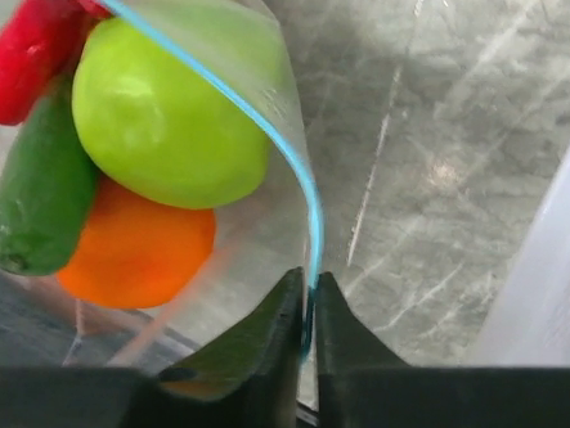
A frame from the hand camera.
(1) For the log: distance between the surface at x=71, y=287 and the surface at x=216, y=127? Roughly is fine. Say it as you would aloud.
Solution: four inches
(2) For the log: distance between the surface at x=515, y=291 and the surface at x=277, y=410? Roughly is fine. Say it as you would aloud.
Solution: three inches
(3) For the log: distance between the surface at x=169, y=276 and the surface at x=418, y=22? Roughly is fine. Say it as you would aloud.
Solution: six inches
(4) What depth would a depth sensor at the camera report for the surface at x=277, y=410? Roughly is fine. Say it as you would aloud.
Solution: four inches
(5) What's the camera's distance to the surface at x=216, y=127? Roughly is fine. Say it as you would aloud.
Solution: seven inches
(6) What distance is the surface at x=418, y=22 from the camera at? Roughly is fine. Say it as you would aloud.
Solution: nine inches
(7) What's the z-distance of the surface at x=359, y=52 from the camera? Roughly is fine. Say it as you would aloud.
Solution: nine inches
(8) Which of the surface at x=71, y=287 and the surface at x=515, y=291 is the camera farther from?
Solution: the surface at x=71, y=287
